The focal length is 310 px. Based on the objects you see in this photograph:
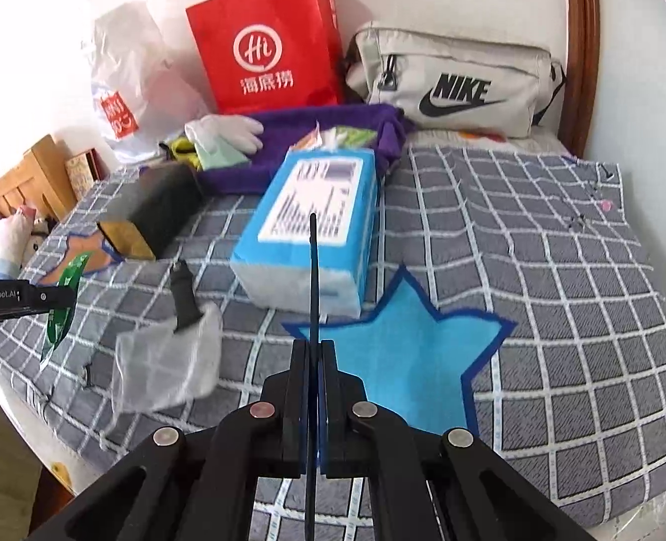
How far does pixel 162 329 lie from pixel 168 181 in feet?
0.57

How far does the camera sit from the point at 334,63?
0.43m

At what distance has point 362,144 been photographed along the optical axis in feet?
1.21

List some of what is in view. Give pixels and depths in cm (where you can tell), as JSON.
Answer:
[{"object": "thin black watch strap", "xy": [314, 275]}, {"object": "packet", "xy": [70, 275], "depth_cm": 20.7}]

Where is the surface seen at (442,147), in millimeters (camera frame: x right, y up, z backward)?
(156, 171, -391)

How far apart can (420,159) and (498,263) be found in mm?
198

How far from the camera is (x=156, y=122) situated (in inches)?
17.54

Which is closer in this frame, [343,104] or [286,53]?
[286,53]

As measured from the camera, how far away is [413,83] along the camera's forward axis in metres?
0.40

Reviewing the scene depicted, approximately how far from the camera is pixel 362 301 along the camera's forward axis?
0.23 meters

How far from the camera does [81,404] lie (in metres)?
0.19

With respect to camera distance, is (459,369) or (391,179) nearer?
(459,369)

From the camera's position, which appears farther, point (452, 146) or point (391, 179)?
point (452, 146)

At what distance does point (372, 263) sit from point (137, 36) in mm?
534

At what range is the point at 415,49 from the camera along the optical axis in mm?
369

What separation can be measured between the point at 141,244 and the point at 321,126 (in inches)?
13.18

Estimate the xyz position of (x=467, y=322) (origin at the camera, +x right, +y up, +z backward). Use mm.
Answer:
(97, -37, -204)

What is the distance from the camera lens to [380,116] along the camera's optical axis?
42.1 centimetres
